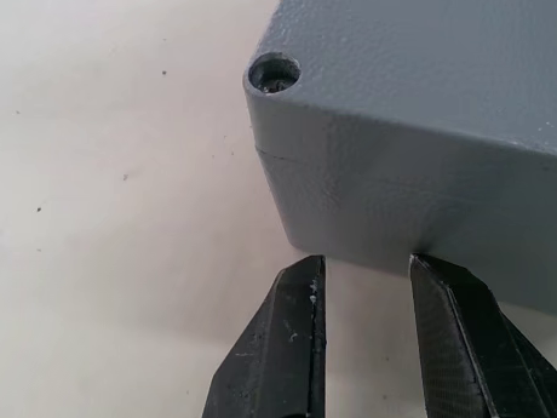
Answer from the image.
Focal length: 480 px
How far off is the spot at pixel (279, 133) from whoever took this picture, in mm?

74 mm

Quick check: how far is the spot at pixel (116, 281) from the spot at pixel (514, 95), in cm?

10.0 cm

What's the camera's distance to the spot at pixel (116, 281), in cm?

12.3 cm

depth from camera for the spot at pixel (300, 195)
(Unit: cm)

8.8 cm

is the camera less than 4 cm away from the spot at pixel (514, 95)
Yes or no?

No

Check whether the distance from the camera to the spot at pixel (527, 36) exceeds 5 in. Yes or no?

No

